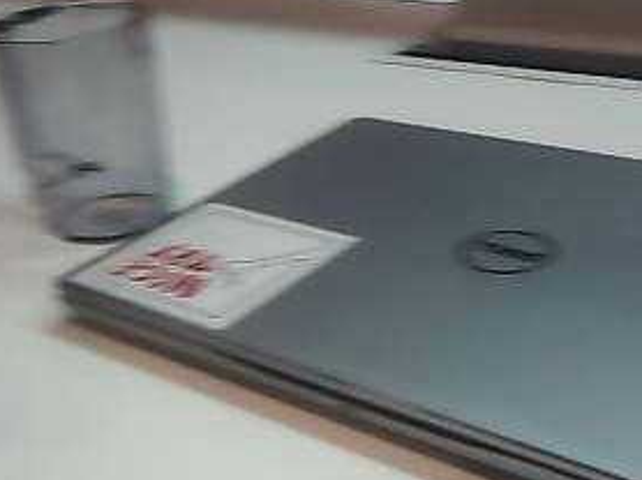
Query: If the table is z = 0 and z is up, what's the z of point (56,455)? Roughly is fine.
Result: Its height is 0 inches.
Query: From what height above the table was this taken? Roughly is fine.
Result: The camera is at 9 inches.
